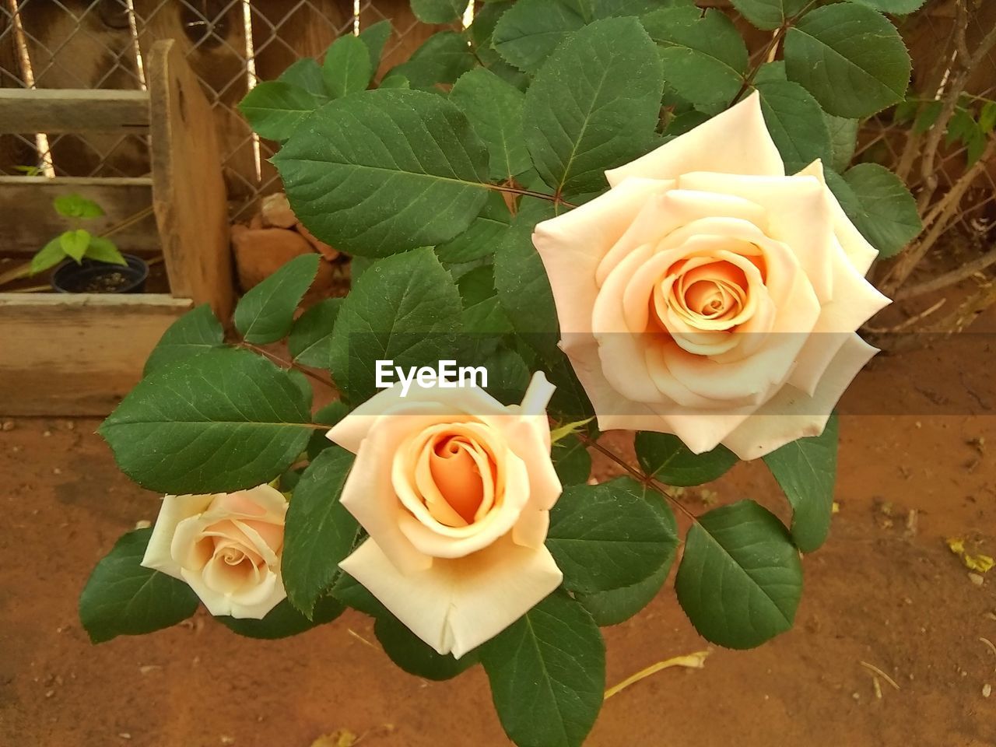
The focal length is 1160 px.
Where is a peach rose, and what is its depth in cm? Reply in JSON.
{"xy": [712, 290], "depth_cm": 31.5}
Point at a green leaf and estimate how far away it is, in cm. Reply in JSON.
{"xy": [384, 173], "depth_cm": 37.1}
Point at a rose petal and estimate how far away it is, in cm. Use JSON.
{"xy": [458, 591], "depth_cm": 31.8}
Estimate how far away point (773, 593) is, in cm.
45.5
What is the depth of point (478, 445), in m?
0.311
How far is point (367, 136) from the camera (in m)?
0.370
